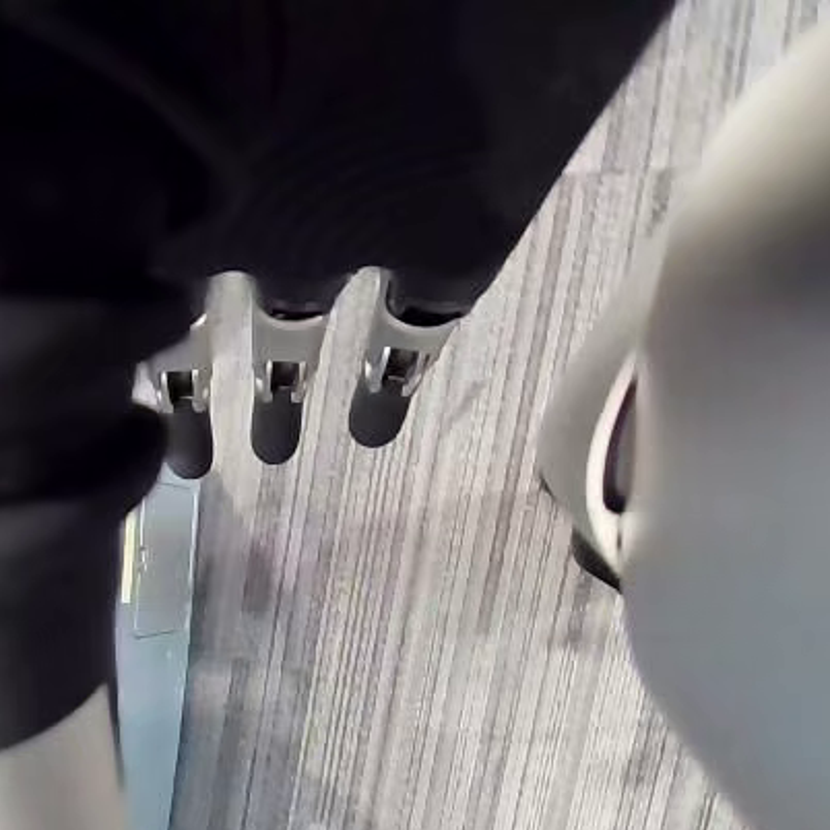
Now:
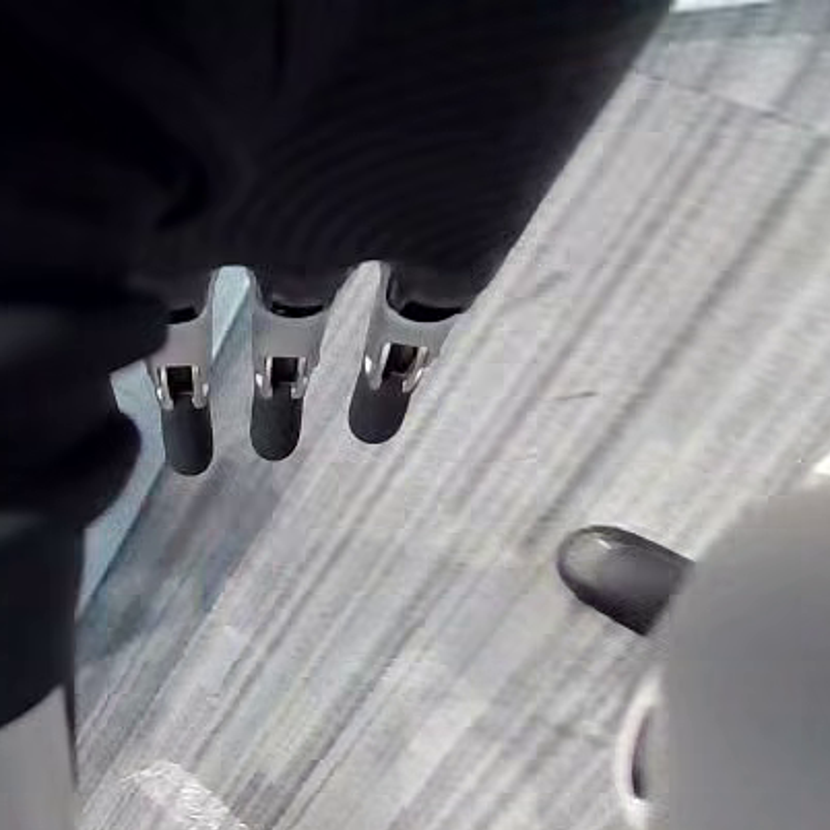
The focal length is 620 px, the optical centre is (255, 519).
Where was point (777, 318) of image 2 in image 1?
hidden
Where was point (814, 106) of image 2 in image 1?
[645, 148]
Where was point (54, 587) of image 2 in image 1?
on the gripper
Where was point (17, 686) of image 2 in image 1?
on the gripper
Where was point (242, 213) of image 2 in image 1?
on the gripper
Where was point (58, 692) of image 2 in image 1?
on the gripper
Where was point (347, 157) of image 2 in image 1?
on the gripper
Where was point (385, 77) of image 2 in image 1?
on the gripper
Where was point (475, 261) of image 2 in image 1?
on the gripper
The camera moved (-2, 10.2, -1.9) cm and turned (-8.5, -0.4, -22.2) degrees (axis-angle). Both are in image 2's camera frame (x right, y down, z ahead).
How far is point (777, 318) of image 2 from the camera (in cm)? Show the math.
In image 1: hidden, so can't triangulate
Depth by eye ≈ 50.5 cm
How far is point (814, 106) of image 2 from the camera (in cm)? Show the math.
In image 1: (645, 148)
Lens distortion: too large to triangulate
Depth by eye ≈ 50.0 cm
